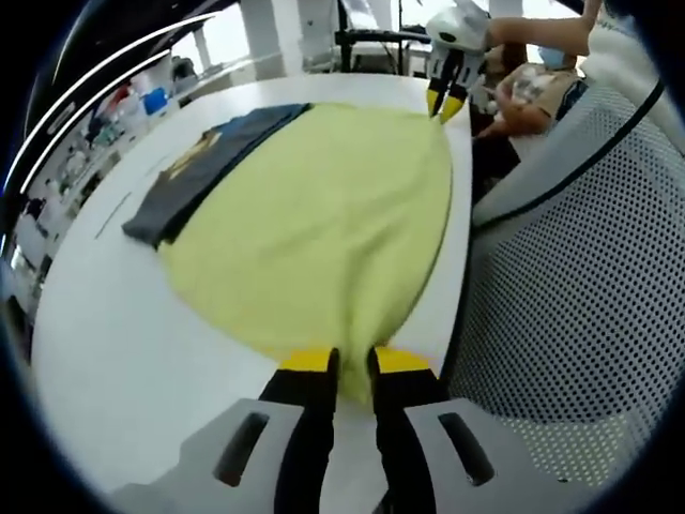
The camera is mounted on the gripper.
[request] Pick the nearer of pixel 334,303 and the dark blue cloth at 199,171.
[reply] Pixel 334,303 sits closer.
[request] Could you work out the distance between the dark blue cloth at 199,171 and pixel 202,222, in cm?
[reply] roughly 11.4 cm
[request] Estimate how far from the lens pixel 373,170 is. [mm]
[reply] Looks like 206 mm.
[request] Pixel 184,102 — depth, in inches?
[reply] Approximately 75.0 in.
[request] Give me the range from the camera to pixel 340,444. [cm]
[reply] 9.0 cm.
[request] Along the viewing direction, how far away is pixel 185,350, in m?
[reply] It's 0.123 m away.
